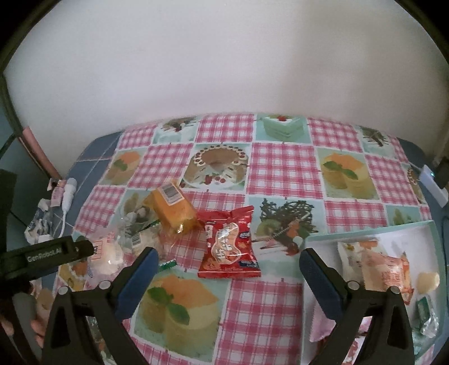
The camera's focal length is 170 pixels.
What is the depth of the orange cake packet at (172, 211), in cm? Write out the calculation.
Physical size ≈ 4.8 cm
Endpoints: (160, 222), (188, 200)
Size in pixels = √((188 - 160)² + (222 - 200)²) = 36 px
Depth = focal length × physical size / size in pixels = 170 × 4.8 / 36 = 22.7 cm
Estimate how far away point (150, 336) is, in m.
0.152
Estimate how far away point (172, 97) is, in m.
0.391
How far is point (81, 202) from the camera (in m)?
0.318
